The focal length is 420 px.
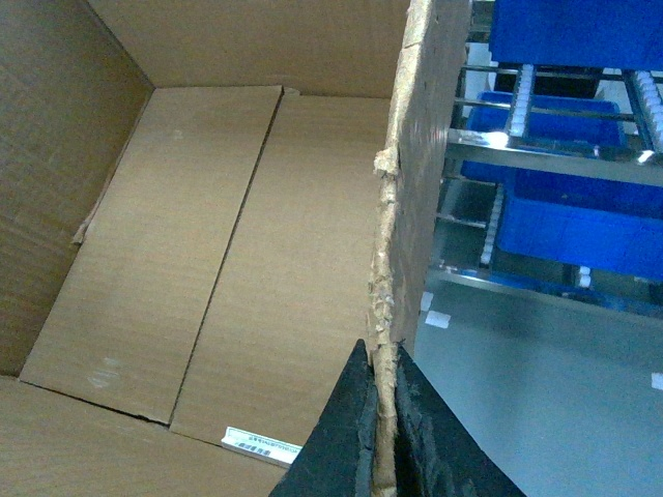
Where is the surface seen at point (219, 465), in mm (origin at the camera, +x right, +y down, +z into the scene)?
(-63, 113, 223)

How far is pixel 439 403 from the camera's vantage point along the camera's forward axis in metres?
0.076

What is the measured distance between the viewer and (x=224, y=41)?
0.341 metres

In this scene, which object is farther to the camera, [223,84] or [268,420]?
[223,84]

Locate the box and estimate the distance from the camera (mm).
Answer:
(206, 259), 326 mm

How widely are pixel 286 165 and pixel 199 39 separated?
12.6 cm

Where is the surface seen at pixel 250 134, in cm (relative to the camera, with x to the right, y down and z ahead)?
(-7.6, -10.7, 36.6)

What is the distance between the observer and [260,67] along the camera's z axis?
14.11 inches

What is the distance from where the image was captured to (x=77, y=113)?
336 mm

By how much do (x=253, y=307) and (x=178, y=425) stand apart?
9.3 centimetres

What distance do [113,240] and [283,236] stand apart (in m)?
0.148

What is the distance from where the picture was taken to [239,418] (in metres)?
0.274

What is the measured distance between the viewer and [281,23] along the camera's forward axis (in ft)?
1.013

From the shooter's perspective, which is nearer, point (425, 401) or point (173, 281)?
point (425, 401)

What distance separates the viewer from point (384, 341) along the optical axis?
0.088 meters

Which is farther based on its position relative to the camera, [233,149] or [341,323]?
[233,149]

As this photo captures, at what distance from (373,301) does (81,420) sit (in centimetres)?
23.9

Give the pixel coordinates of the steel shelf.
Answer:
[538,155]

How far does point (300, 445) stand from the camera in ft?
0.848
